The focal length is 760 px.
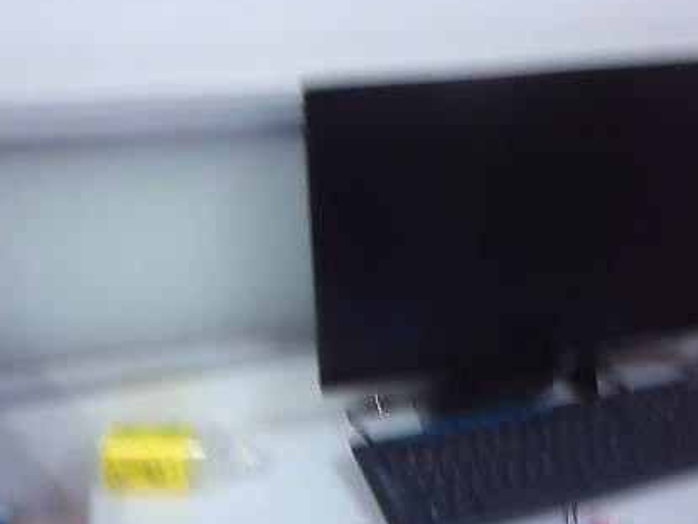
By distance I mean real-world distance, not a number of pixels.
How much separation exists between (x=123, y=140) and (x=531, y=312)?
458mm

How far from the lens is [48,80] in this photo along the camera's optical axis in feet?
2.38

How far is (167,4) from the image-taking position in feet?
2.40

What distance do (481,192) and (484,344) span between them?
17.0 cm

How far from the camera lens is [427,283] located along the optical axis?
77.5 cm

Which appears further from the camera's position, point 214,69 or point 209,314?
point 209,314

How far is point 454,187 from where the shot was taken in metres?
0.74

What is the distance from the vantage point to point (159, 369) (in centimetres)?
82.0

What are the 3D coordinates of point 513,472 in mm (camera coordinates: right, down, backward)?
(157, 201, -735)

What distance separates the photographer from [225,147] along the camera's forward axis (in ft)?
2.58

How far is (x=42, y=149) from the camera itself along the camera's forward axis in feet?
2.43

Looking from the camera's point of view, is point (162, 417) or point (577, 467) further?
point (162, 417)

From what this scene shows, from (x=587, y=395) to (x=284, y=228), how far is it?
403 mm

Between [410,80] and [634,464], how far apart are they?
427mm

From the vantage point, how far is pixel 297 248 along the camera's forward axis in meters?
0.85

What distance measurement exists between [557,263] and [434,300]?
0.14 m

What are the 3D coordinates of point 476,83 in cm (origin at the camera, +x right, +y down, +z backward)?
(11.9, -16.8, -71.4)

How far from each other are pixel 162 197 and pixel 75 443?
0.917 ft

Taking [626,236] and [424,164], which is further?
[626,236]

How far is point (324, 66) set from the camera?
793mm

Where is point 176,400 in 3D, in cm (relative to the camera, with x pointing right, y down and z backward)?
(-18.8, 15.1, -83.8)
